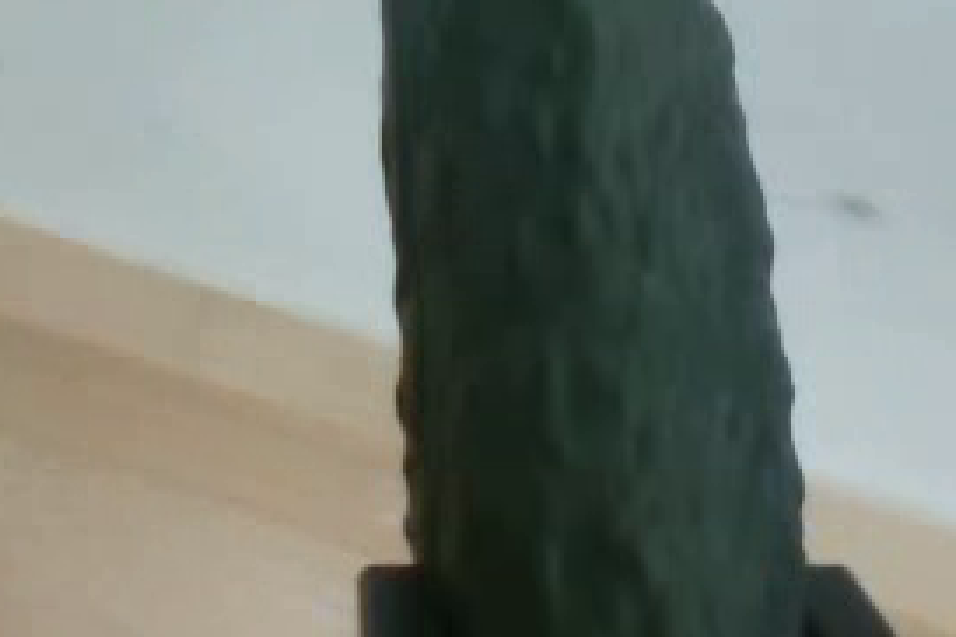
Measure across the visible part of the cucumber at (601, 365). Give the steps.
Actual size ≈ 3.0 cm
Endpoints: (401, 379), (782, 354)
Size in pixels = √((782 - 401)² + (379 - 354)²) = 382 px
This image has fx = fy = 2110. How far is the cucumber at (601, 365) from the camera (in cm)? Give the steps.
Distance = focal length × actual size / size in pixels = 2110 × 3.0 / 382 = 16.6 cm
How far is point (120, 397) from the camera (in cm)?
40.5
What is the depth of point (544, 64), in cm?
16.8
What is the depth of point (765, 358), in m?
0.17
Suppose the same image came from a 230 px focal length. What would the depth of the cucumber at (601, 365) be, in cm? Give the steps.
Distance = focal length × actual size / size in pixels = 230 × 3.0 / 382 = 1.8 cm
